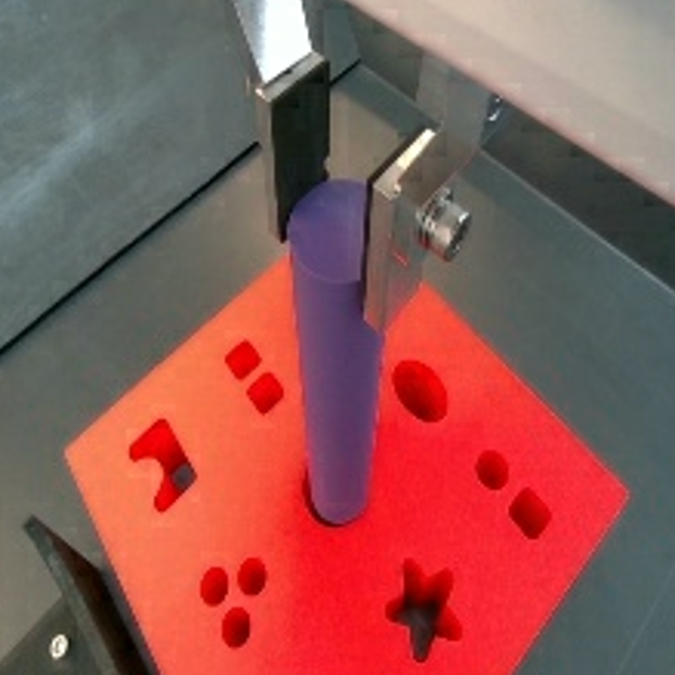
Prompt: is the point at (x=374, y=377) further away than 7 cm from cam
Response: Yes

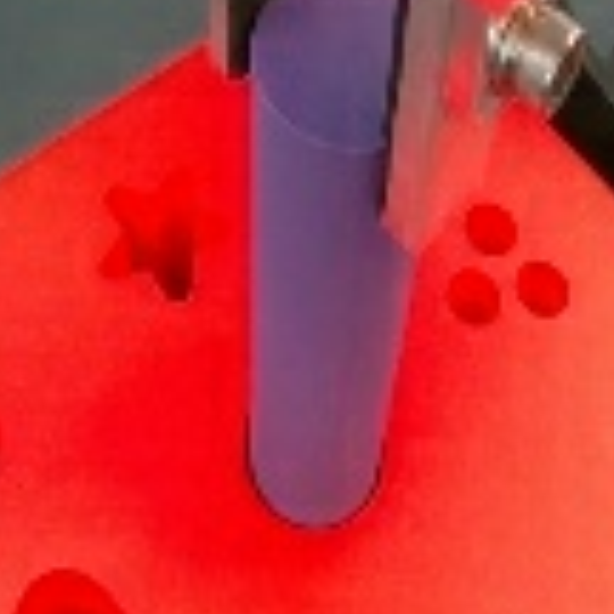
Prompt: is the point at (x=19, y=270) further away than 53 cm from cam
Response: No

